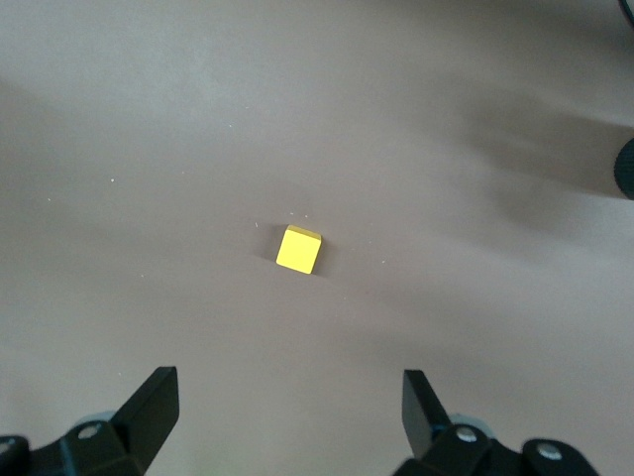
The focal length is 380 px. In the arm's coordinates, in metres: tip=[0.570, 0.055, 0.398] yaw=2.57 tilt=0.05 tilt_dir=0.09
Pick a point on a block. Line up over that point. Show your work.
Block: at (298, 250)
Going straight down, the gripper lands at: (319, 245)
Gap right in the picture ≈ -0.028 m
Gap up in the picture ≈ -0.006 m
Picture right, in the arm's axes = (cos(yaw), sin(yaw)) = (cos(2.57), sin(2.57)) = (-0.841, 0.541)
Picture up, in the arm's axes = (-sin(yaw), cos(yaw)) = (-0.541, -0.841)
Move = gap right · picture right + gap up · picture up = -0.028 · (-0.841, 0.541) + (-0.006) · (-0.541, -0.841) = (0.027, -0.010) m
Goal = tip + move = (0.570, 0.055) + (0.027, -0.010) = (0.597, 0.045) m
Length of the move = √(0.027² + (-0.010)²) = 0.029 m
Lined up before moving (within 0.02 m)? 0.029 ≥ 0.02, so no
